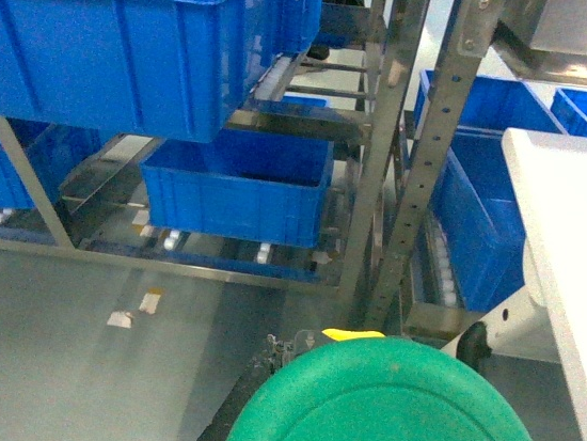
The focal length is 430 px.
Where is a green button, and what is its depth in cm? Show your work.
Location: (383, 427)
Edge pixels: (236, 419), (519, 419)
Span in the image = 519 − 236 = 283 px
Physical span ≈ 4.1 cm
Depth = focal length × physical span / span in the image = 430 × 4.1 / 283 = 6.2 cm
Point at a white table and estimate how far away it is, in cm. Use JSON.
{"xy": [583, 256], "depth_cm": 39.7}
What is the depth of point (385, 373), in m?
0.064
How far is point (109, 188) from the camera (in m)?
1.136
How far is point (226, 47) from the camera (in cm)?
50.1
